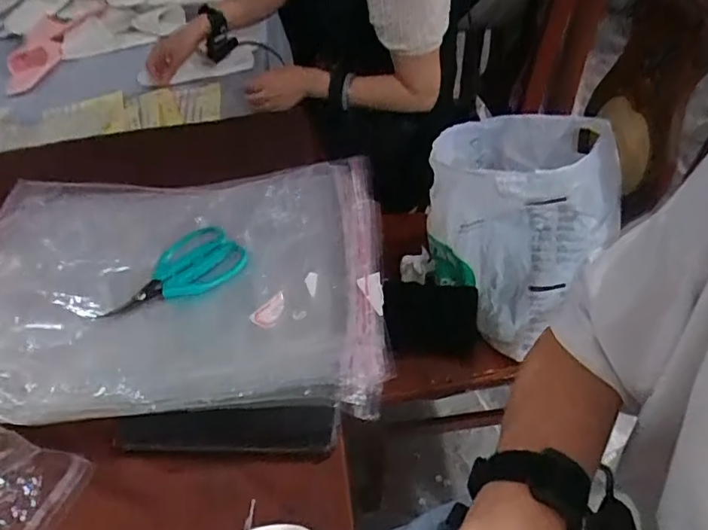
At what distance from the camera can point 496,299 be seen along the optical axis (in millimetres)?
864

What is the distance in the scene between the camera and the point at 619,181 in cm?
74.8

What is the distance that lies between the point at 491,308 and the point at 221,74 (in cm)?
69.9

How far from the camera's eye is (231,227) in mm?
575

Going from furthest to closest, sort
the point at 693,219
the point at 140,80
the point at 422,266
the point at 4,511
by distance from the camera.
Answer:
1. the point at 140,80
2. the point at 422,266
3. the point at 4,511
4. the point at 693,219

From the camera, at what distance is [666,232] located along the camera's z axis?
1.038 feet

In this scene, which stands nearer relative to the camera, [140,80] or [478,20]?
[478,20]

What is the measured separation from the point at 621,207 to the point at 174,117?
2.609 ft

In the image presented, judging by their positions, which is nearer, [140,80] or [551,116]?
[551,116]

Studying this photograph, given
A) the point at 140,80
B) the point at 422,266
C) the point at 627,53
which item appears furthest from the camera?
the point at 140,80

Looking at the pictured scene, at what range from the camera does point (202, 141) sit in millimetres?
806

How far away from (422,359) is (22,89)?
56.56 inches

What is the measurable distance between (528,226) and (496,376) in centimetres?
23.0

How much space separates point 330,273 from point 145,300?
0.572 ft

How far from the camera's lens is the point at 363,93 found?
0.955 metres

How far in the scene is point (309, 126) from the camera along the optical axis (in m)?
0.902

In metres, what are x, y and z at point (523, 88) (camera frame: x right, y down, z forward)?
(0.327, -0.341, 1.082)

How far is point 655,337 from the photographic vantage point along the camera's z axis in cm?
32.1

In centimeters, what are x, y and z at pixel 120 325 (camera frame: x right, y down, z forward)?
(-20.5, 5.3, 49.2)

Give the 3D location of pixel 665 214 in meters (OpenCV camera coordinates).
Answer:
(0.181, -0.029, 0.325)

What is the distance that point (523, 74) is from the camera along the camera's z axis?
1074 millimetres

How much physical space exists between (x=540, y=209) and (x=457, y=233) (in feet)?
0.389

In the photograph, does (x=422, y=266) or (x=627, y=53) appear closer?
(x=627, y=53)
